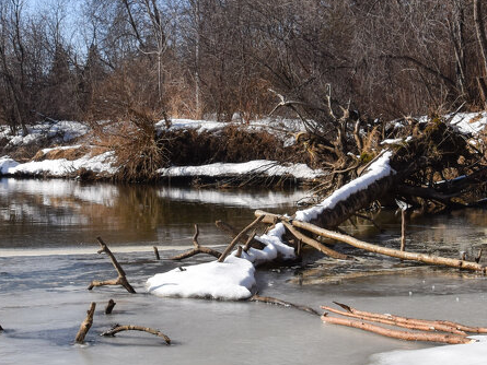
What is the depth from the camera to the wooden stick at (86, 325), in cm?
453.5
